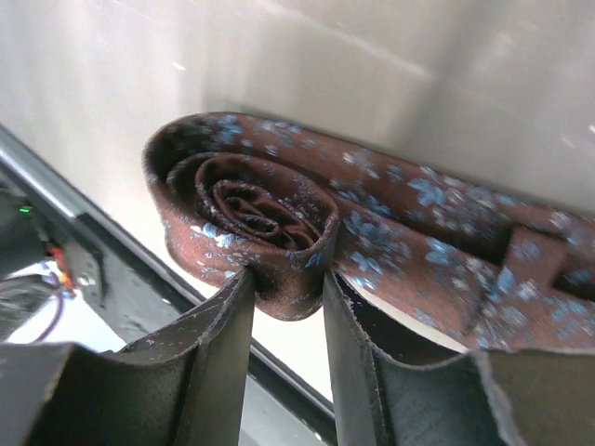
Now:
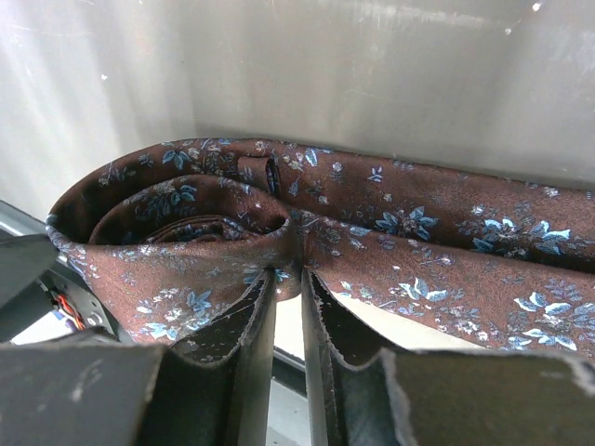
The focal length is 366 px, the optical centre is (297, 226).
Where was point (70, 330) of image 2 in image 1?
[53, 282]
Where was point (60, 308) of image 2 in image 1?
[51, 261]
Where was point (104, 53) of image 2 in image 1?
[187, 46]
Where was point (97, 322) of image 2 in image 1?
[87, 283]
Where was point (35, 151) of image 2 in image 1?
[80, 109]
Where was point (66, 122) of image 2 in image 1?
[123, 93]
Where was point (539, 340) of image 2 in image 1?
hidden
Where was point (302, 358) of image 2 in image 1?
[288, 365]
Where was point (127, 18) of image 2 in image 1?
[223, 24]
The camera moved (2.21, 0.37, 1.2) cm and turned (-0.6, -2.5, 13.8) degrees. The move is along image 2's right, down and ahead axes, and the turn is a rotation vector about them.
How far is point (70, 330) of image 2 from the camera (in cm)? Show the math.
Match in image 1: (53, 282)
Lens distortion: small
Corrected for the turn = (53, 282) rotated by (0.6, 2.5, -13.8) degrees = (95, 330)
Parallax in x = 95 − 70 = 25 px
Pixels from centre = 95 − 297 = -202 px
Depth = (focal length × move right − pixels from centre × move ahead) ÷ parallax = (366 × 2.21 − (-202) × 1.2) ÷ 25 = (808.86 − (-242.4)) ÷ 25 = 1051.26 ÷ 25 = 42.1 cm
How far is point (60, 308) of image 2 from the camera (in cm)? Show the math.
Match in image 1: (51, 261)
Lens distortion: small
Corrected for the turn = (51, 261) rotated by (0.6, 2.5, -13.8) degrees = (88, 310)
Parallax in x = 88 − 60 = 28 px
Pixels from centre = 88 − 297 = -209 px
Depth = (focal length × move right − pixels from centre × move ahead) ÷ parallax = (366 × 2.21 − (-209) × 1.2) ÷ 28 = (808.86 − (-250.8)) ÷ 28 = 1059.66 ÷ 28 = 37.8 cm
